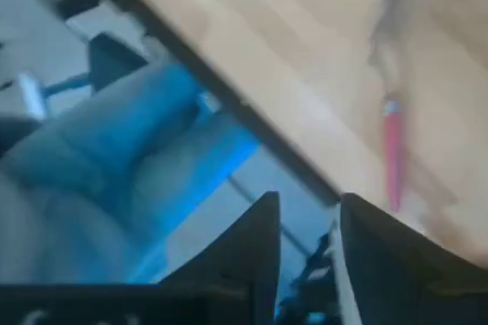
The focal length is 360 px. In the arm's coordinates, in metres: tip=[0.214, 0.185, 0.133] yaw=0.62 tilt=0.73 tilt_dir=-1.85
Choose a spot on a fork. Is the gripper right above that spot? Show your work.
Fork: at (391, 158)
Going straight down, the gripper lands at: (451, 33)
Offset right in the image ≈ -0.011 m
Offset up in the image ≈ -0.104 m
Image right, in the arm's axes = (cos(yaw), sin(yaw)) = (cos(0.62), sin(0.62)) = (0.814, 0.581)
Image up, in the arm's axes = (-sin(yaw), cos(yaw)) = (-0.581, 0.814)
Move = offset right * image right + offset up * image up = -0.011 * (0.814, 0.581) + (-0.104) * (-0.581, 0.814) = (0.051, -0.091) m
Target = tip + move = (0.214, 0.185) + (0.051, -0.091) = (0.265, 0.094) m
Length of the move = sqrt(0.051^2 + (-0.091)^2) = 0.104 m
Lined up (within 0.02 m)? 0.104 >= 0.02, so no
